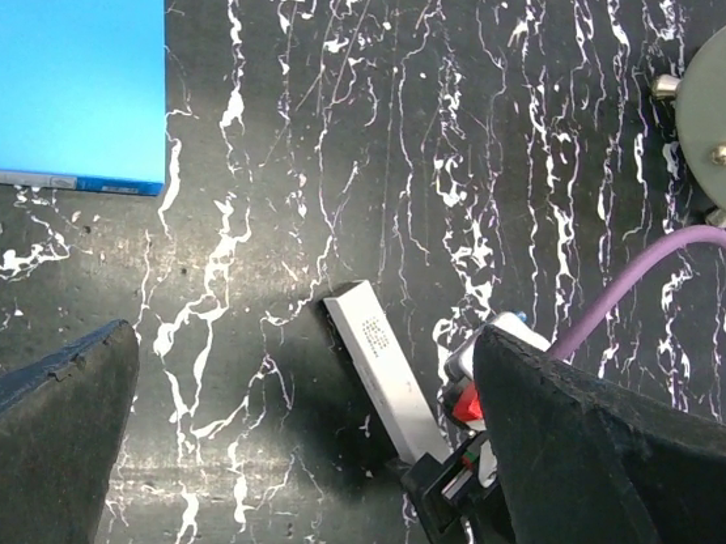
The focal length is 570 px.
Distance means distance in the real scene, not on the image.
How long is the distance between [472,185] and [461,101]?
7.2cm

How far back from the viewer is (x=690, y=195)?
2.091 ft

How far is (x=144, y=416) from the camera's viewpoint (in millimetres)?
337

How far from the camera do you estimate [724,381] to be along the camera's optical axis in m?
0.642

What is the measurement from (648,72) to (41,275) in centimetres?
61.4

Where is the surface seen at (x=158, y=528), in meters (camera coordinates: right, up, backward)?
(-0.126, -0.158, -0.337)

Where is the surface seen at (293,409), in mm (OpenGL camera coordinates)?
(-48, -95, -387)

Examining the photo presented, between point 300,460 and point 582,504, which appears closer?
point 582,504

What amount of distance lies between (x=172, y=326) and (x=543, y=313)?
0.324 m

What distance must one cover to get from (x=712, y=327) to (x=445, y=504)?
1.564 feet

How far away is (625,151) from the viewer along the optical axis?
589mm

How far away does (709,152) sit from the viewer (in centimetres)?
58.4

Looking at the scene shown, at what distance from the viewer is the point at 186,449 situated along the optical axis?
0.348 metres

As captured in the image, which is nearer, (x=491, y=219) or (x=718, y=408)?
(x=491, y=219)

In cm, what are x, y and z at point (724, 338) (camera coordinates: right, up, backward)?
(39.2, -7.2, -64.7)

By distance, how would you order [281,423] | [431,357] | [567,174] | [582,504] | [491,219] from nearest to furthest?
[582,504] → [281,423] → [431,357] → [491,219] → [567,174]

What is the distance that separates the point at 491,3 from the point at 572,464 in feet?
1.654

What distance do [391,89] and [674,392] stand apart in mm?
422

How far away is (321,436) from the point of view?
0.397 m

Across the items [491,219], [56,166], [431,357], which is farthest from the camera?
[491,219]

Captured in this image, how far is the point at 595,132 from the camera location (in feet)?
1.866

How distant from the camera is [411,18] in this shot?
0.466 meters
